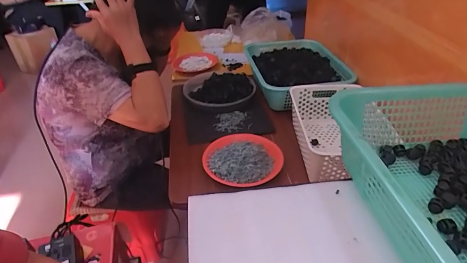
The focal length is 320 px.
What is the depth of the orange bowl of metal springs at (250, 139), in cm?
81.9
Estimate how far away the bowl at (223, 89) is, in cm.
108.3
